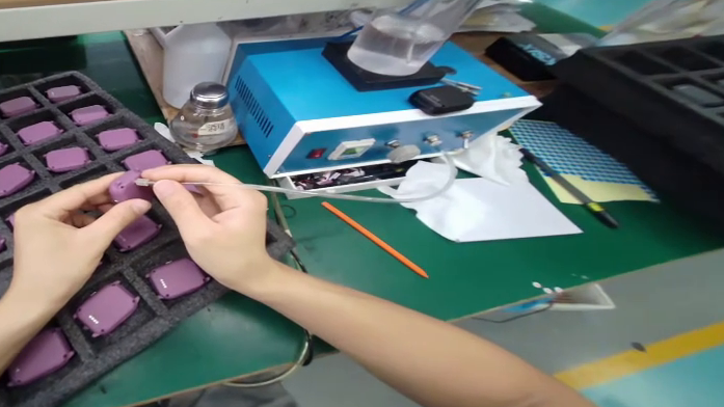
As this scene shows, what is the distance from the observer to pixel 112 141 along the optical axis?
0.310m

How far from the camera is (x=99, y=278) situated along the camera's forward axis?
238 mm

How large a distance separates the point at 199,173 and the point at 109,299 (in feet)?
0.543

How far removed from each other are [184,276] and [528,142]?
0.546 m

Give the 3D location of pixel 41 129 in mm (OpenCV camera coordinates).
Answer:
(-341, -111, 274)

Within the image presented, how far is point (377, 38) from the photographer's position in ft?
1.159

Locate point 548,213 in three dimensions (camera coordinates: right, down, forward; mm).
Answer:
(185, 10, 558)

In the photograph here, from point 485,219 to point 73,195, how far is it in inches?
17.70

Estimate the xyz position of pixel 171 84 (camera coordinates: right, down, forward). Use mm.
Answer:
(-202, -192, 353)

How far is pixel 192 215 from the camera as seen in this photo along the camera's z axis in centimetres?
21.9

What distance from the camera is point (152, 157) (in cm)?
32.5

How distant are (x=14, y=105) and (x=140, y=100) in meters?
0.185

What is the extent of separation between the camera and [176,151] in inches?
13.26

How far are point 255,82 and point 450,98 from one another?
0.173 m

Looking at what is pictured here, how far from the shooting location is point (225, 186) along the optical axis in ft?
0.760

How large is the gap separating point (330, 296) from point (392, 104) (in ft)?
0.786

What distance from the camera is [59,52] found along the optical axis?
1.361ft

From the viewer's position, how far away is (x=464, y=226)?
0.490 meters
